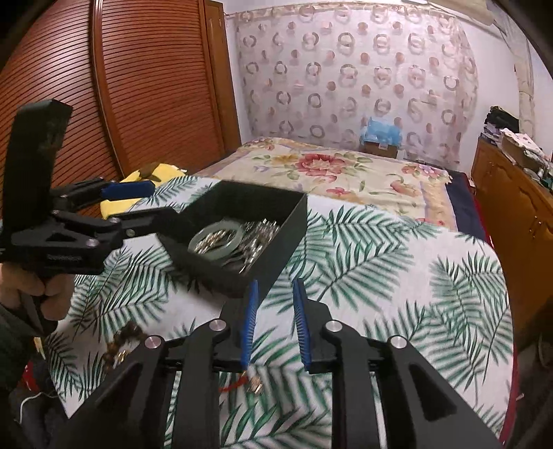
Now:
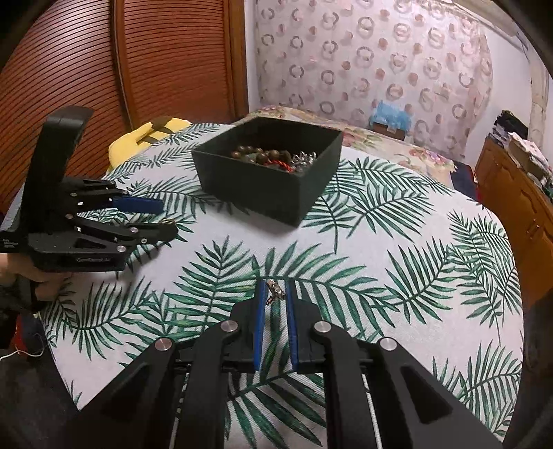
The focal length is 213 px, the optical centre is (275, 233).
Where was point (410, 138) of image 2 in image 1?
[403, 152]
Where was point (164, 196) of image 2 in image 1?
[142, 271]
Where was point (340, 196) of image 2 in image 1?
[306, 266]
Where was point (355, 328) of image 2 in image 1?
[304, 409]
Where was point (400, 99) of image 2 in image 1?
[388, 113]
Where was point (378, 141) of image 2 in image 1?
[369, 162]
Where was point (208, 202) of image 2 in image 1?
[179, 280]
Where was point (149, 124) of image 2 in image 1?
[137, 173]
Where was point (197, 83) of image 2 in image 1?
[184, 123]
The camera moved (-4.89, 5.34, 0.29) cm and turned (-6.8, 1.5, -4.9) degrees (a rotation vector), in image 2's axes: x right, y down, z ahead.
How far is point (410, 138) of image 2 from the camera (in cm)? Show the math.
In image 1: (403, 152)
Lens distortion: too large to triangulate
Depth ≈ 156.4 cm
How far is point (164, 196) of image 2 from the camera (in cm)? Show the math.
In image 1: (142, 271)
Lens distortion: too large to triangulate
Depth ≈ 24.5 cm
